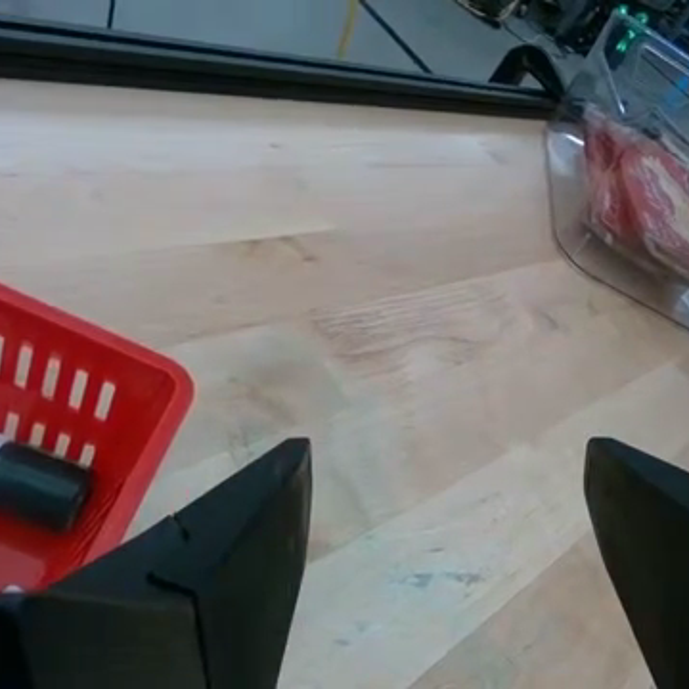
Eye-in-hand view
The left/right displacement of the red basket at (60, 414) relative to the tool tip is 0.10 m left.
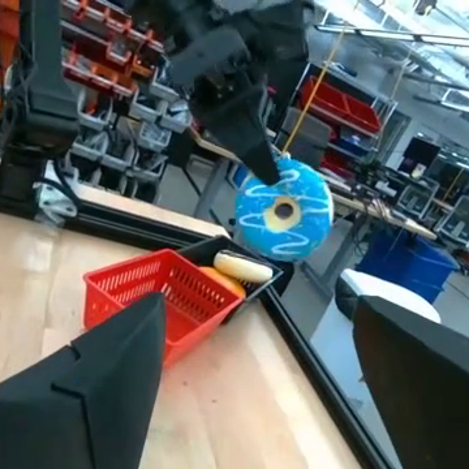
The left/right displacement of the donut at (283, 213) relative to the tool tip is 0.04 m right.
